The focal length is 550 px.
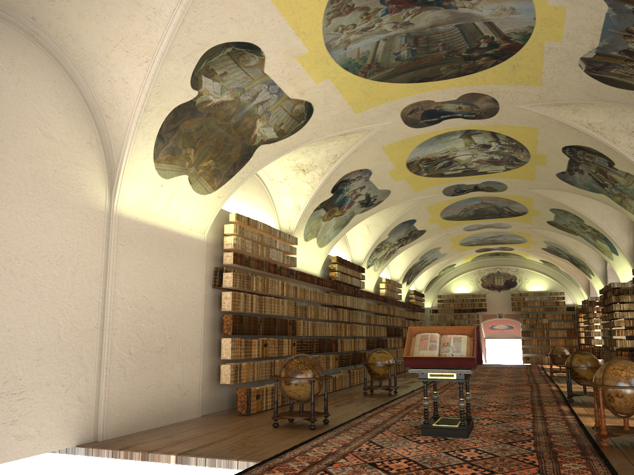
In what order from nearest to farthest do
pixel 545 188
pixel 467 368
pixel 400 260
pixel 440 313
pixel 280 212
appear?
1. pixel 467 368
2. pixel 280 212
3. pixel 545 188
4. pixel 400 260
5. pixel 440 313

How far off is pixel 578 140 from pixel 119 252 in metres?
11.6

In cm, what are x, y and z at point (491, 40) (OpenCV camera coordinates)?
(336, -400, 1055)

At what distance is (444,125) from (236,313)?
758cm

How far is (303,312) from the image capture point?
17.1m

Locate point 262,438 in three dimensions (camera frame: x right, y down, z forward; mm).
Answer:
(-962, 3372, 9747)

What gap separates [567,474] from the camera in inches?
276

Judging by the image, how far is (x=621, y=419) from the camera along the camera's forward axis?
12.0 metres

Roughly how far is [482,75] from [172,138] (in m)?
6.77

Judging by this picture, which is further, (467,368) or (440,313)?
(440,313)

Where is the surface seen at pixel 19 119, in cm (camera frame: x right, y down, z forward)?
(-455, -197, 840)

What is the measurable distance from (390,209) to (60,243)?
15.4m

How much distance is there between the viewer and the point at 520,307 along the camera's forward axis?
37.6m

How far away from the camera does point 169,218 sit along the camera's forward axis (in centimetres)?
1170

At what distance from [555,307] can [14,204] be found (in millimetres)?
36394

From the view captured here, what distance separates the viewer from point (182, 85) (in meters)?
9.84

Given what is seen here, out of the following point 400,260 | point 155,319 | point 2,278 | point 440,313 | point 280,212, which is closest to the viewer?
point 2,278

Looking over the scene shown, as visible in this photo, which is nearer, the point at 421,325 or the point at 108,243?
the point at 108,243

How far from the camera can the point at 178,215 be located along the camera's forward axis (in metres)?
11.9

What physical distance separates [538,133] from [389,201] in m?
6.95

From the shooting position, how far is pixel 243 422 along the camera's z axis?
11.6m

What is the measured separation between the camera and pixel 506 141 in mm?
15953

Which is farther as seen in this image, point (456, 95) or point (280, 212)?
point (280, 212)
